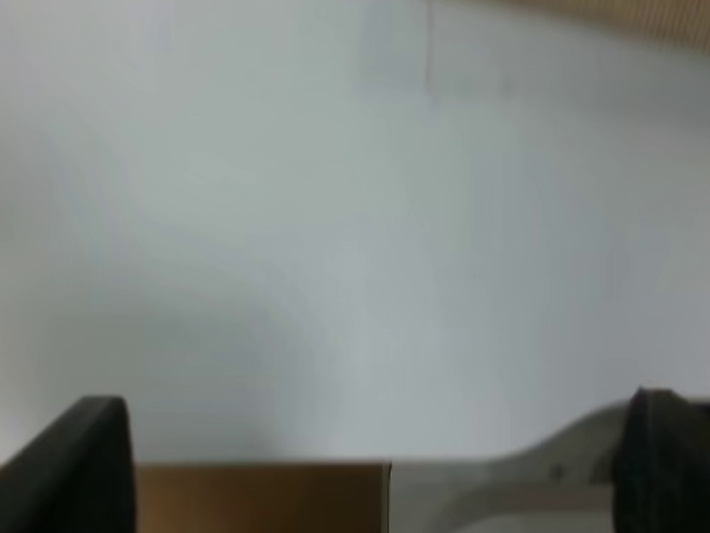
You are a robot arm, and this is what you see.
Which object, the spot at (187,328) or the spot at (17,475), has more distance to the camera? Reply in plain English. -> The spot at (187,328), I'd say.
What's the camera depth reading for the spot at (124,16)? Reply in plain English. -> The camera is 33.2 centimeters from the spot at (124,16).
Where along the depth axis is the spot at (578,230), counting from the camera? Reply in plain English. -> Close to 35.6 centimeters.
Can you tell how far the spot at (113,263) is from the camera? Reply in plain English. -> Somewhere near 35.1 centimeters.
What is the distance between the spot at (278,30) and the spot at (113,263), measured point to point? Reply in plain English. -> ~10.6 centimeters
What's the distance from my viewpoint to the spot at (278,30)? Reply in plain English. -> Roughly 33.5 centimeters.
What's the camera's distance to the spot at (256,147)? Reply in plain English. -> 34.4 centimeters.
What is the true 3D distance from the spot at (256,147) to the spot at (17,475)? Reply in plain English. -> It comes to 25.4 centimeters.
